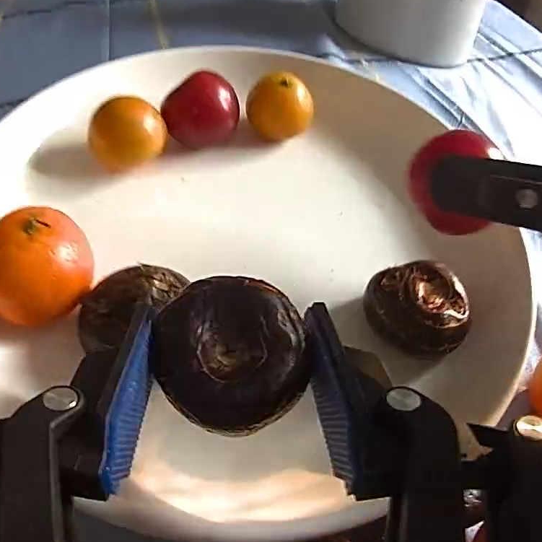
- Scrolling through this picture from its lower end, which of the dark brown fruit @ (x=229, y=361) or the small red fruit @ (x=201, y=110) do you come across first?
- The dark brown fruit
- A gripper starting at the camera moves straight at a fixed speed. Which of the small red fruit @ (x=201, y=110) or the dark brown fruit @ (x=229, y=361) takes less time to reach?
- The dark brown fruit
